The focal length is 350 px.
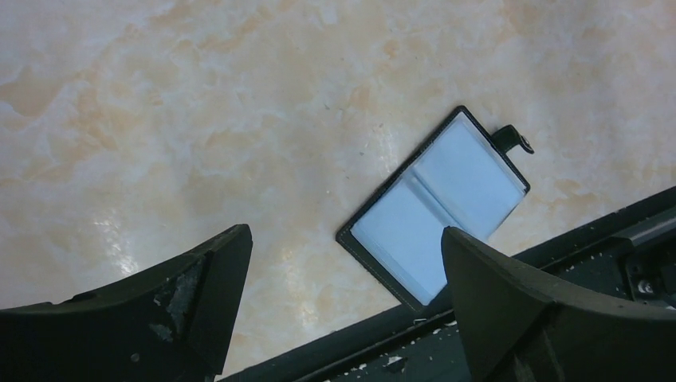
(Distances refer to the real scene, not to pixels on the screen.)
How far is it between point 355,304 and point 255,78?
19.8cm

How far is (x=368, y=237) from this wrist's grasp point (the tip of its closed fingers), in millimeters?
132

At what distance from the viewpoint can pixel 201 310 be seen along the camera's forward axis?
3.91 inches

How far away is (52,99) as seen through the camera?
232 mm

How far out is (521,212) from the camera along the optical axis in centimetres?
31.8

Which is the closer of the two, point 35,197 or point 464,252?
point 464,252

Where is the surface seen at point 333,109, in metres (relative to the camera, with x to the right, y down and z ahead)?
(-0.008, -0.065, 0.274)

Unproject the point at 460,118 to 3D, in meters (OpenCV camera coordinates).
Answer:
(0.099, -0.061, 0.291)

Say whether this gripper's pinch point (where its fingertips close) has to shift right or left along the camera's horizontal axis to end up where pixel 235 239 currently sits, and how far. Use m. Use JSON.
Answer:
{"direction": "left", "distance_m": 0.040}

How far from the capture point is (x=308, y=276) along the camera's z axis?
0.278 metres

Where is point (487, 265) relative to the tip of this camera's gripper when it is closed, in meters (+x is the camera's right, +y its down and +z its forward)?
(0.042, 0.003, -0.049)

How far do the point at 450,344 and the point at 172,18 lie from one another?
0.348m

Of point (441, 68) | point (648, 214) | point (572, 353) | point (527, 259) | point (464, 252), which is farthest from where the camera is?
point (648, 214)

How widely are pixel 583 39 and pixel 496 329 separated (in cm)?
34.4

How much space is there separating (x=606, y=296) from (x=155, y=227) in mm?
263

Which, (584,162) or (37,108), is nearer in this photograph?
(37,108)

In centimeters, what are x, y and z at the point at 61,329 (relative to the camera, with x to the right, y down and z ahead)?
(-4.2, 2.1, 5.1)

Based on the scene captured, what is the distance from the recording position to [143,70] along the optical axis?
243mm

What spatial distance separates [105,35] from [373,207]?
0.229 metres

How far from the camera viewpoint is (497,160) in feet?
0.985

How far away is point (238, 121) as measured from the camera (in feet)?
0.850

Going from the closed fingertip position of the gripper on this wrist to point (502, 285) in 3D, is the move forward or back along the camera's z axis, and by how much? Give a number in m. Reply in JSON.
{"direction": "back", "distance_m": 0.058}

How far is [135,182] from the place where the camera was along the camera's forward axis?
9.70 inches

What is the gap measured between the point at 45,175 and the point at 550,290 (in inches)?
11.73

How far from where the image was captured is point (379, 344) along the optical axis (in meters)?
0.299

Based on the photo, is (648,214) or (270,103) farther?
(648,214)

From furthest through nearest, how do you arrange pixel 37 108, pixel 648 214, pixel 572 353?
pixel 648 214 → pixel 37 108 → pixel 572 353
